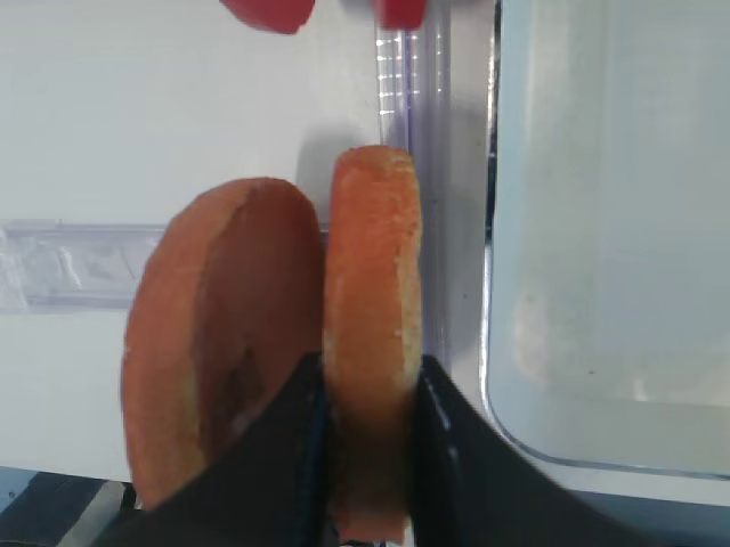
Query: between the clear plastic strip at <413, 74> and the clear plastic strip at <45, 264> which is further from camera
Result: clear plastic strip at <45, 264>
